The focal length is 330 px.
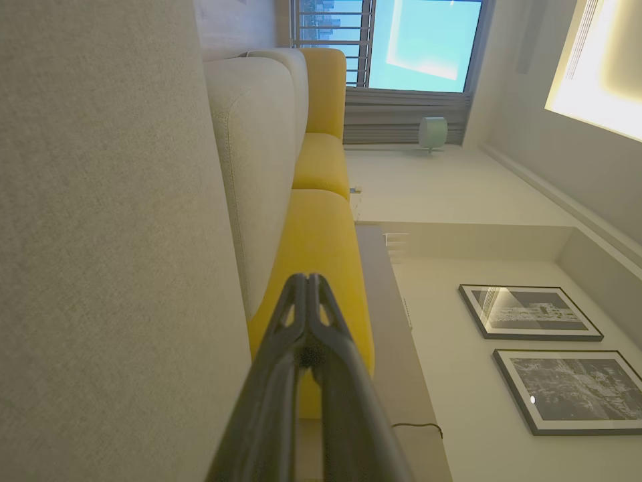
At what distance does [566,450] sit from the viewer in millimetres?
1166

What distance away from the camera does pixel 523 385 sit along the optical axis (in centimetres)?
138.8

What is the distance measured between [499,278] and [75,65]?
7.668 feet

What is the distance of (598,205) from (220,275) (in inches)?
109.71

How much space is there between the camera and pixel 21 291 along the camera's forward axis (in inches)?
5.12

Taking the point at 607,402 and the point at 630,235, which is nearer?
the point at 607,402

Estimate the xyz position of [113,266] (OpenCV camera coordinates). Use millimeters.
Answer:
(-125, 15, 188)

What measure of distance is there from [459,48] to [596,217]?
237.7cm

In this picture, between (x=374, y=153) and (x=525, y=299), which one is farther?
(x=374, y=153)

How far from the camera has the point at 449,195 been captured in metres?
2.56

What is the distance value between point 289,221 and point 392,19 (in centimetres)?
313.5

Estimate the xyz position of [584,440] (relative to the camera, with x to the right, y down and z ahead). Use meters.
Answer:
(1.001, 0.754, 1.201)

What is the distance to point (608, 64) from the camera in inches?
96.91

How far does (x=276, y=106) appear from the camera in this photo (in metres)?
0.97

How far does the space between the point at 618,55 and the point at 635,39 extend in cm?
14.0

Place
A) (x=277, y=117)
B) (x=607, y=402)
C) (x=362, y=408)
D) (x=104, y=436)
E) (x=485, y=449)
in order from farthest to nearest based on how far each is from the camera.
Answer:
(x=607, y=402) → (x=485, y=449) → (x=277, y=117) → (x=104, y=436) → (x=362, y=408)

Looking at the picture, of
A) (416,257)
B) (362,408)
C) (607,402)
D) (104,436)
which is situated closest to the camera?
(362,408)

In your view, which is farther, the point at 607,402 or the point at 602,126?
the point at 602,126

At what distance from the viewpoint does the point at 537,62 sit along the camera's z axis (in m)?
3.00

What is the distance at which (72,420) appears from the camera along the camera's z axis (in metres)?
0.16

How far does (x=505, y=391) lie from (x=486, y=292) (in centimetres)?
67.2

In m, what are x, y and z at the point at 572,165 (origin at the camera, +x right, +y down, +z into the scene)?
(1.909, -0.577, 2.539)

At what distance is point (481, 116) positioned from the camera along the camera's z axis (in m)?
3.68
